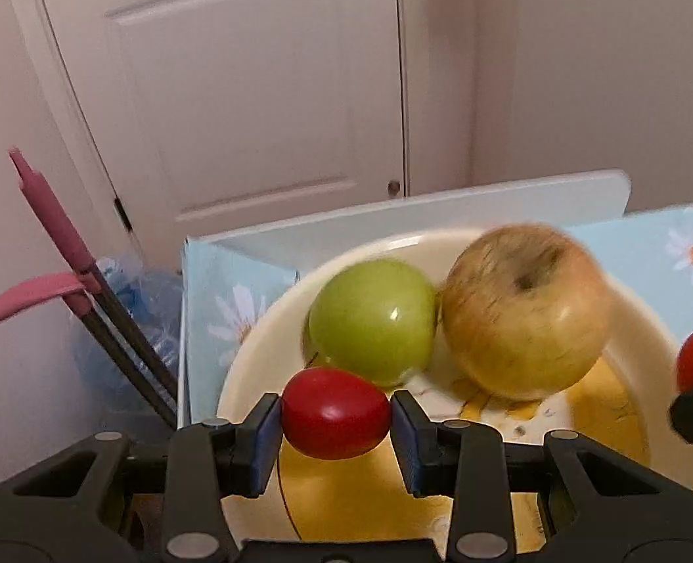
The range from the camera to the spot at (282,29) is 96.0 cm.
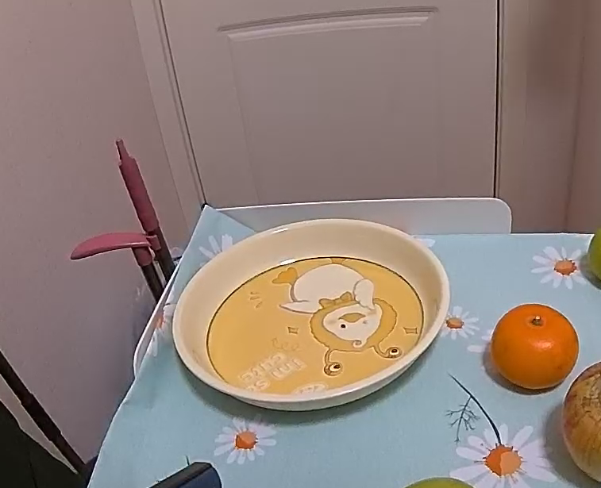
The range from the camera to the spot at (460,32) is 122.7 cm.
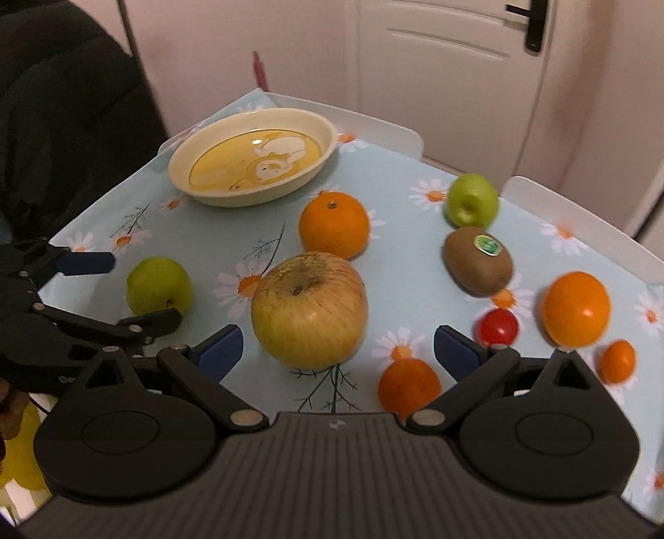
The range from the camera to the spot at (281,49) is 91.2 cm.
